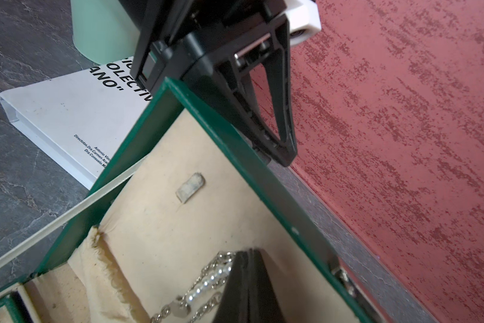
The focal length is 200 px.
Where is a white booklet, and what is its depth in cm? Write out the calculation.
Pixel: (76, 113)
Endpoints: (39, 147), (111, 63)
Apparent size = √((111 − 39)² + (147 − 63)²) = 111 px
True size ≈ 13.1 cm
Depth = focal length × true size / apparent size = 200 × 13.1 / 111 = 23.6 cm
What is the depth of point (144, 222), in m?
0.122
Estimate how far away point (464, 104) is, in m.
0.280
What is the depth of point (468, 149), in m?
0.299
